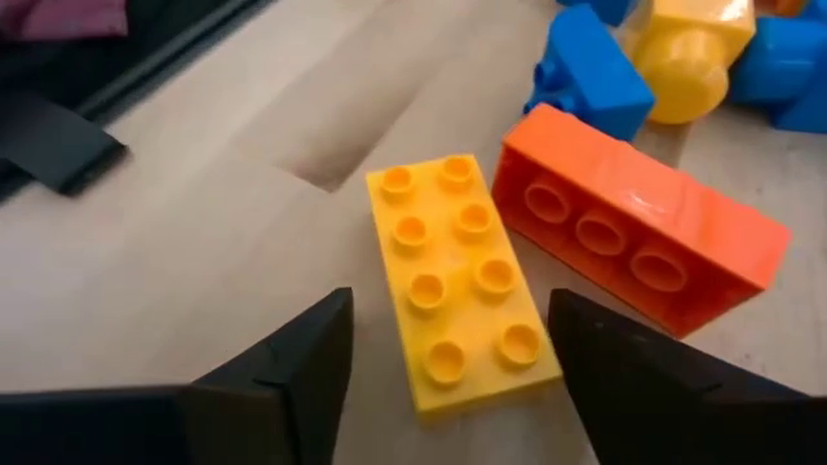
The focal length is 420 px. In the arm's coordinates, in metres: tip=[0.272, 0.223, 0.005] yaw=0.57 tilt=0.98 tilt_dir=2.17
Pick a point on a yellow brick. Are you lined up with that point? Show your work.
Yellow brick: pixel (461, 283)
Going straight down, the gripper lands at: (456, 305)
Gap right in the image: about 0.001 m
Gap up in the image: about 0.001 m
Image right, in the arm's axes = (cos(yaw), sin(yaw)) = (cos(0.57), sin(0.57)) = (0.842, 0.540)
Image up, in the arm's axes = (-sin(yaw), cos(yaw)) = (-0.540, 0.842)
Move = gap right * image right + gap up * image up = 0.001 * (0.842, 0.540) + 0.001 * (-0.540, 0.842) = (0.000, 0.001) m
Target = tip + move = (0.272, 0.223) + (0.000, 0.001) = (0.272, 0.224) m
Distance to move = sqrt(0.000^2 + 0.001^2) = 0.001 m
Lined up (within 0.02 m)? 0.001 < 0.02, so yes
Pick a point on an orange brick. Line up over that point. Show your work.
Orange brick: pixel (640, 233)
Going straight down, the gripper lands at: (456, 305)
Gap right in the image: about 0.043 m
Gap up in the image: about 0.009 m
Image right, in the arm's axes = (cos(yaw), sin(yaw)) = (cos(0.57), sin(0.57)) = (0.842, 0.540)
Image up, in the arm's axes = (-sin(yaw), cos(yaw)) = (-0.540, 0.842)
Move = gap right * image right + gap up * image up = 0.043 * (0.842, 0.540) + 0.009 * (-0.540, 0.842) = (0.031, 0.031) m
Target = tip + move = (0.272, 0.223) + (0.031, 0.031) = (0.303, 0.254) m
Distance to move = sqrt(0.031^2 + 0.031^2) = 0.044 m
Lined up to begin with (within 0.02 m)? 0.044 >= 0.02, so no
